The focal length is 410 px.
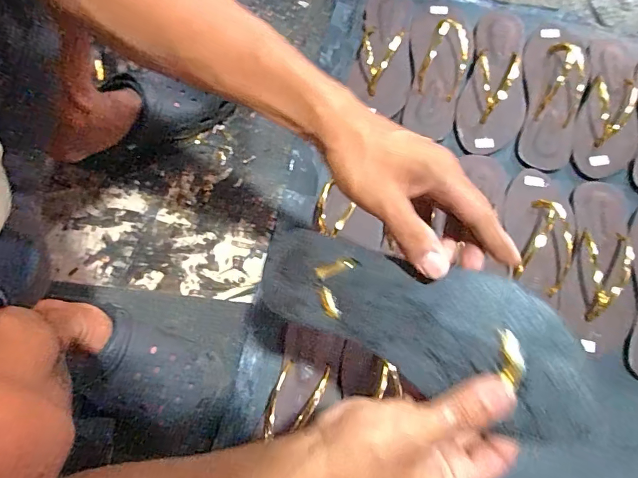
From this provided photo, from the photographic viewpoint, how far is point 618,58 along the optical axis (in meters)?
0.587

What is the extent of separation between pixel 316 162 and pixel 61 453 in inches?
17.28

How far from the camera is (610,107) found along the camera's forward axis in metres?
0.554

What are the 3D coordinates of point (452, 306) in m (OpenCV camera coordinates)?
(0.090, 0.045, 0.272)

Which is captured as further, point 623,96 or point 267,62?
point 623,96

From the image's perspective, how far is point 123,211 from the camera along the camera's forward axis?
59.6 cm

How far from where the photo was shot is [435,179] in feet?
0.860

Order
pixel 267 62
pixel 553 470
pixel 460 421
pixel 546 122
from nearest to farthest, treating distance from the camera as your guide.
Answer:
pixel 460 421
pixel 267 62
pixel 553 470
pixel 546 122

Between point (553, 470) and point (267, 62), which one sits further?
point (553, 470)

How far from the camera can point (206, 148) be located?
2.005 feet

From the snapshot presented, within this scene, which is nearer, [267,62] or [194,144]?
[267,62]

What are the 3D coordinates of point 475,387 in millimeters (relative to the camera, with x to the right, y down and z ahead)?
(96, 91, 248)

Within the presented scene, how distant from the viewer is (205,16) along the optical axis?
267 mm

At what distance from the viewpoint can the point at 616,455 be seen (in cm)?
47.5

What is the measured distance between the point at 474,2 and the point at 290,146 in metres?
0.364

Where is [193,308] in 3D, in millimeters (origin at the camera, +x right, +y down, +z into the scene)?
(-161, 89, 542)

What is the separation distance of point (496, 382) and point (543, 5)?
63.6cm

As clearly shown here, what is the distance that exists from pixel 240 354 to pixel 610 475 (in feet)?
1.521

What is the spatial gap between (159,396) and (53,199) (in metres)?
0.316

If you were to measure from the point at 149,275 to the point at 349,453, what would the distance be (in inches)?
16.18

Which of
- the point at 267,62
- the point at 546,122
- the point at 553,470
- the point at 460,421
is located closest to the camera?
the point at 460,421

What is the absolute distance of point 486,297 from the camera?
0.866ft

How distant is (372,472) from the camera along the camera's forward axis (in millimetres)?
237
